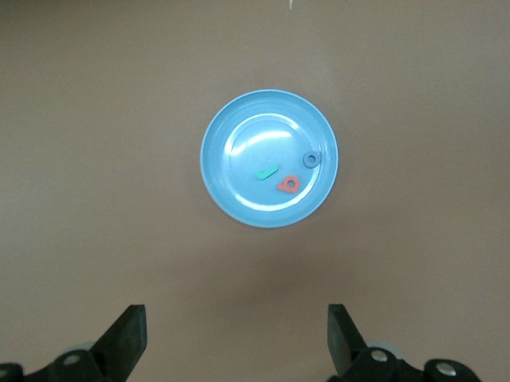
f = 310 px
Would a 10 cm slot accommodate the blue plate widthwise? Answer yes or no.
no
